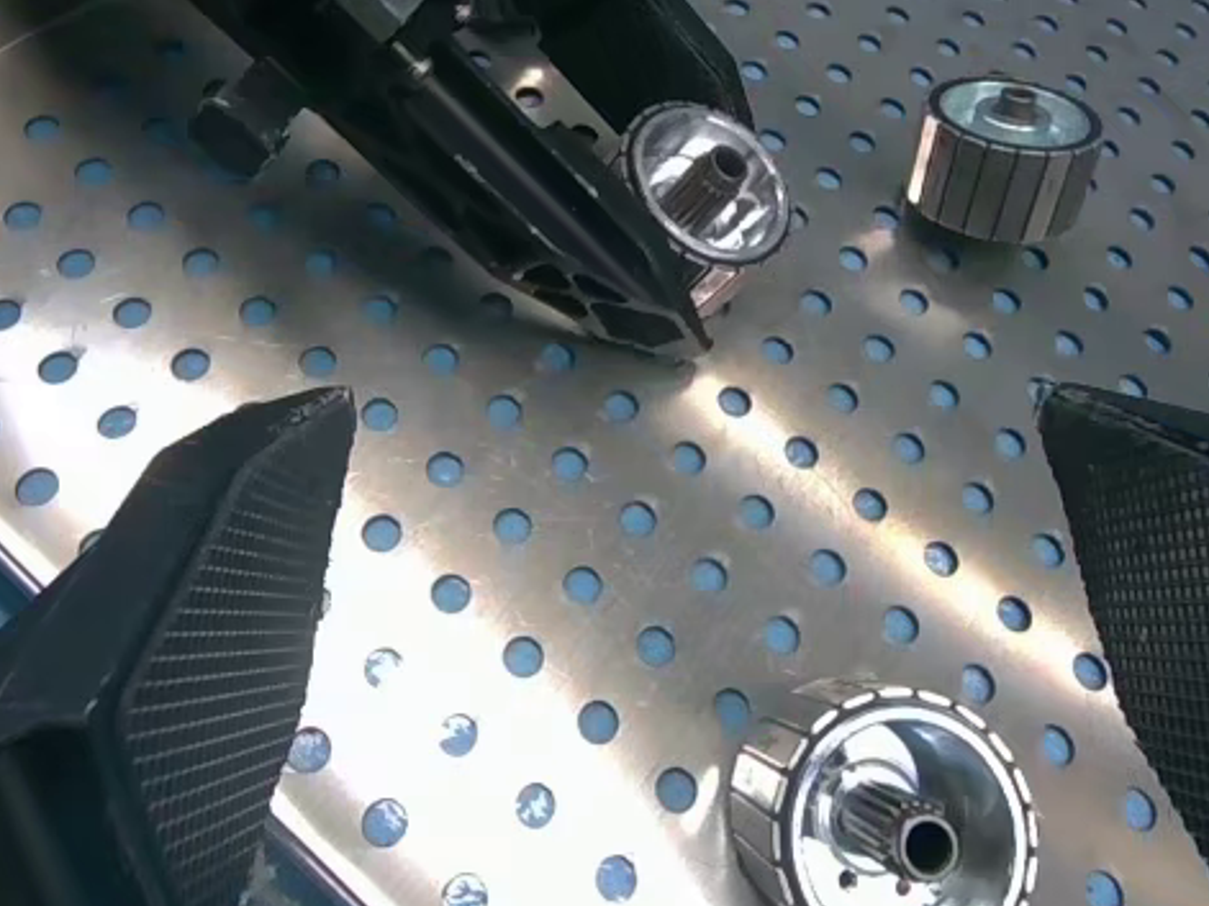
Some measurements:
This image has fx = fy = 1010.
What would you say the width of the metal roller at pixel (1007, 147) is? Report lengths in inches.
Roughly 1.4 inches.

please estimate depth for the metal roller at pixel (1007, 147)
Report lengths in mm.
Roughly 208 millimeters.

